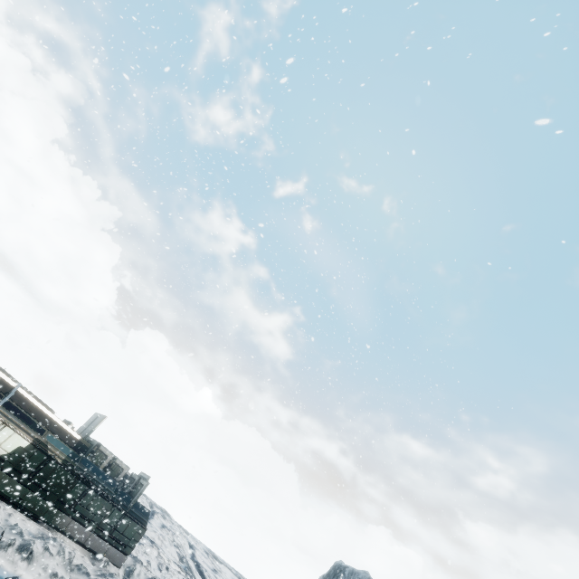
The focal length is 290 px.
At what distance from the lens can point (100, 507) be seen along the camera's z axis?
20984mm

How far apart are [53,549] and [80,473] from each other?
14.2 ft

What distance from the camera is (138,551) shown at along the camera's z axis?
27.6m

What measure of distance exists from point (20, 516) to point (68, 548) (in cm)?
358

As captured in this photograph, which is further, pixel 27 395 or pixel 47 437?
pixel 27 395

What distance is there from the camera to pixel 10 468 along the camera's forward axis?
59.5 ft

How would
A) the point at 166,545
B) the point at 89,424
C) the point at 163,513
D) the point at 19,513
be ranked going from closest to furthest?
the point at 19,513 < the point at 89,424 < the point at 166,545 < the point at 163,513

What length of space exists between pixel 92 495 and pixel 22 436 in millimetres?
6477

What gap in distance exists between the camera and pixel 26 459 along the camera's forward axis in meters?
18.7

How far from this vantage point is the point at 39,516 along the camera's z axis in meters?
18.7

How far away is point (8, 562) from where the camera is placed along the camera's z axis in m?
14.0

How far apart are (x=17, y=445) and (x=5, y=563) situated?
6782 mm

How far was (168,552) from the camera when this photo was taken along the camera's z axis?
113 feet

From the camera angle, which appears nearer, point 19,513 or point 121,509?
point 19,513

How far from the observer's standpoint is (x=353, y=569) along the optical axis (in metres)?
30.9

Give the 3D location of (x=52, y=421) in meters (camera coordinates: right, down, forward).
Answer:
(-18.05, 10.00, 22.00)

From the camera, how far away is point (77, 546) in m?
20.0

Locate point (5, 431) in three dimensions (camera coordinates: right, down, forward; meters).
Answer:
(-17.93, 8.95, 18.30)

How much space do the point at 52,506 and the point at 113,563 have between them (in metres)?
6.41

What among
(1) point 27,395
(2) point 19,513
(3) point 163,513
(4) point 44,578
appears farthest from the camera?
(3) point 163,513

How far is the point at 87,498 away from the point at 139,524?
4812mm

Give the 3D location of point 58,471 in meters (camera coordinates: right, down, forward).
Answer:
(-15.73, 12.41, 19.70)

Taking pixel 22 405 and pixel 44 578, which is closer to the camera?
pixel 44 578
